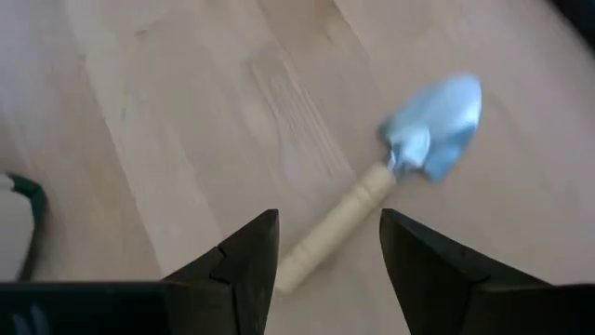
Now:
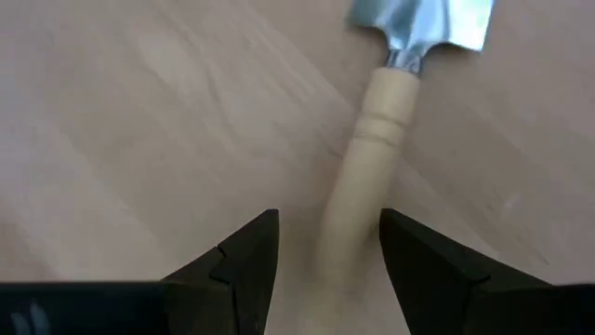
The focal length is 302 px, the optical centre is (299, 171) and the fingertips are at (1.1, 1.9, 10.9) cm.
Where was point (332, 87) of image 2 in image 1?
[348, 163]
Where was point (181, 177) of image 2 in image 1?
[243, 192]
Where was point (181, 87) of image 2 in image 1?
[261, 140]
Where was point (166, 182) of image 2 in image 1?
[233, 193]
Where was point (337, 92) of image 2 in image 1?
[349, 167]
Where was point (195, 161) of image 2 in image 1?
[254, 185]
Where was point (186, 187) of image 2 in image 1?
[244, 199]
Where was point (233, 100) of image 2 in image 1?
[289, 156]
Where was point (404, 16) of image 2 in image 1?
[402, 141]
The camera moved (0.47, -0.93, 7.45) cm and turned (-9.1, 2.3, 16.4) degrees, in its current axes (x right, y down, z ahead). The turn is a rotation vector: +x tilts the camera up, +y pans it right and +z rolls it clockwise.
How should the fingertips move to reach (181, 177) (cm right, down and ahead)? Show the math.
Match in image 1: (243, 192)
Lens distortion: small
Corrected for the turn = (243, 192) rotated by (9.1, -2.3, -16.4) degrees = (232, 161)
Shift in x = 232 - 181 = 51 px
Pixels from centre = 232 - 299 = -67 px
Depth = (focal length * move right - pixels from centre * move ahead) / shift = (302 * 0.47 - (-67) * 7.45) / 51 = (141.94 - (-499.15)) / 51 = 641.09 / 51 = 12.6 cm
Right of the camera = (x - centre x) * depth / focal length = (181 - 299) * 12.6 / 302 = -4.9 cm
Down from the camera = (y - centre y) * depth / focal length = (177 - 171) * 12.6 / 302 = 0.3 cm
From the fingertips = (right, down, depth) - fingertips = (-4.9, 0.3, 12.6) - (1.1, 1.9, 10.9) = (-6.0, -1.6, 1.7) cm
If I closed now, would that point be between the fingertips? no
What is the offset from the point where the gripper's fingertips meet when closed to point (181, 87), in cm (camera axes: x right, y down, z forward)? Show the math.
Match in image 1: (261, 140)
Lens distortion: small
Corrected for the turn = (261, 140) rotated by (9.1, -2.3, -16.4) degrees = (233, 105)
Shift in x = 233 - 181 = 52 px
Pixels from centre = 233 - 299 = -66 px
Depth = (focal length * move right - pixels from centre * move ahead) / shift = (302 * 0.47 - (-66) * 7.45) / 52 = (141.94 - (-491.7)) / 52 = 633.64 / 52 = 12.2 cm
Right of the camera = (x - centre x) * depth / focal length = (181 - 299) * 12.2 / 302 = -4.8 cm
Down from the camera = (y - centre y) * depth / focal length = (87 - 171) * 12.2 / 302 = -3.4 cm
From the fingertips = (right, down, depth) - fingertips = (-4.8, -3.4, 12.2) - (1.1, 1.9, 10.9) = (-5.9, -5.3, 1.3) cm
If I closed now, would that point be between the fingertips? no
